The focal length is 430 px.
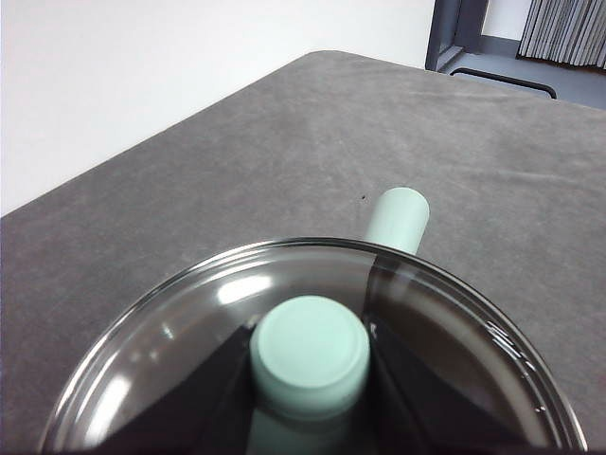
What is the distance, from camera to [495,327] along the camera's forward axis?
16.3 cm

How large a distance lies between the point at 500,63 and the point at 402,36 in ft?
7.05

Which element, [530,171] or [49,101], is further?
[530,171]

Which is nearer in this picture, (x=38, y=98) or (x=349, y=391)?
(x=349, y=391)

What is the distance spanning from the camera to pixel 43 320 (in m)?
0.34

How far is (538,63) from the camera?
290.2 cm

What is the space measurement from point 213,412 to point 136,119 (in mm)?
518

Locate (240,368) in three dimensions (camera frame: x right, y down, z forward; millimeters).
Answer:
(-15, 31, 95)

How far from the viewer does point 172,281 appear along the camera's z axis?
6.94 inches

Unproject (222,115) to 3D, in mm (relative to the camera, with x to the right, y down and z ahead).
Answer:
(-122, -158, 602)

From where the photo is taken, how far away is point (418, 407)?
0.08 metres

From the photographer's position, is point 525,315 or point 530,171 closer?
point 525,315

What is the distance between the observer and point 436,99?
644 millimetres

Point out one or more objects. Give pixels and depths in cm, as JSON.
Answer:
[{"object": "green knob", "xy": [310, 355], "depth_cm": 10.4}]

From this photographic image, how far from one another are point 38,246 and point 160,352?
1.005 feet

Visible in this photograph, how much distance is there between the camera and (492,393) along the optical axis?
0.15 metres

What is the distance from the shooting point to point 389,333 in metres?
0.11

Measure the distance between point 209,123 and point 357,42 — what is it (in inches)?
19.29
